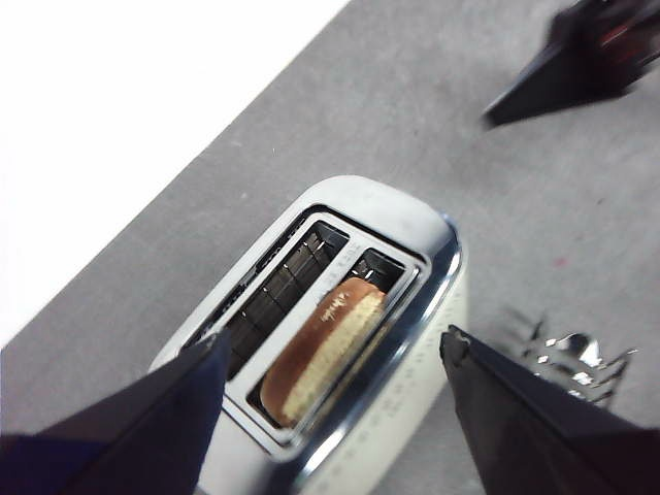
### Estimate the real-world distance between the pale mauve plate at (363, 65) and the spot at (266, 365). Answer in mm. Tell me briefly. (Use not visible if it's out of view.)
not visible

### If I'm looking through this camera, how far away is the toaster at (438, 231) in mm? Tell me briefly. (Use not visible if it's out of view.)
The depth of the toaster at (438, 231) is 350 mm.

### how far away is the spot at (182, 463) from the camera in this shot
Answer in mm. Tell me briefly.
The estimated depth of the spot at (182, 463) from the camera is 99 mm.

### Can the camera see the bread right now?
yes

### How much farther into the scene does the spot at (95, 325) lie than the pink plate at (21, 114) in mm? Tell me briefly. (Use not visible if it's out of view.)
not visible

